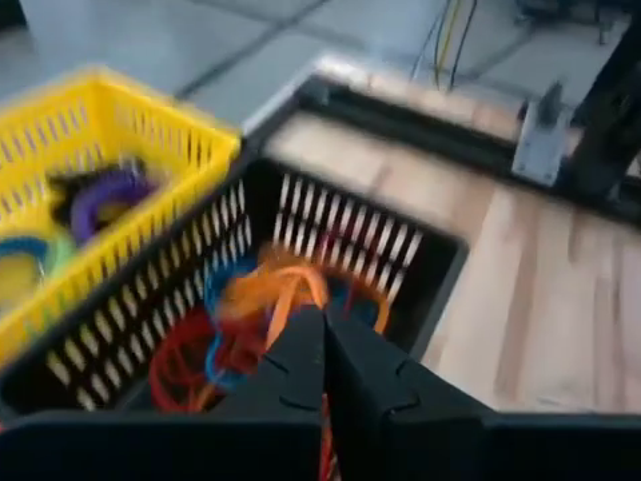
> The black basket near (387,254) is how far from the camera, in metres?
0.221 m
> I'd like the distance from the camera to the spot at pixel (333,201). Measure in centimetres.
22.0 cm
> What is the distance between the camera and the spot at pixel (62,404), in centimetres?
16.3 cm
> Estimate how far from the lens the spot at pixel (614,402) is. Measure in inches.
14.4 in
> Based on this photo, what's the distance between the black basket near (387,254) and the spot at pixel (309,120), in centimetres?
42.0 cm
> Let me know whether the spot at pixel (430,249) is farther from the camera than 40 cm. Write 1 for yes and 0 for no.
0
